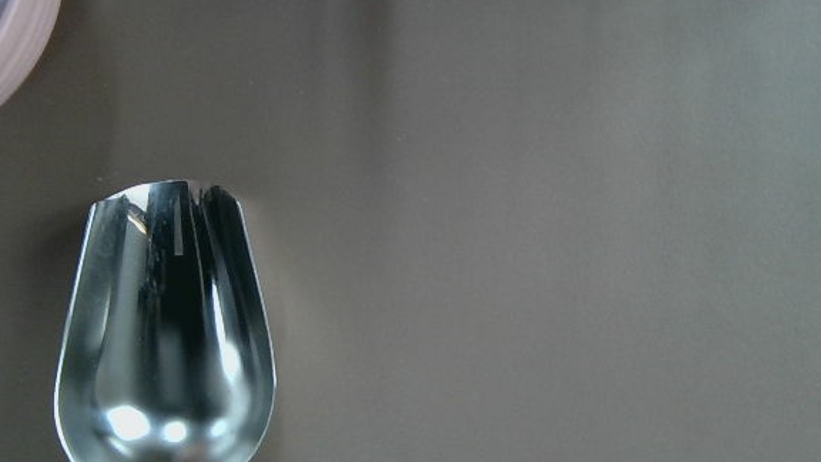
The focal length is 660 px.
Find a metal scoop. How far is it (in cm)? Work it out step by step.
Pixel: (166, 371)
Opposite edges: (60, 356), (273, 396)
Apparent size = sqrt((273 - 60)^2 + (396 - 356)^2) = 217 px
Actual size: about 9.8 cm
Depth = focal length * actual size / apparent size = 660 * 9.8 / 217 = 29.8 cm
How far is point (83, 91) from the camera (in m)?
0.33
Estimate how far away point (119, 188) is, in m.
0.33
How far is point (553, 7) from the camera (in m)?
0.34
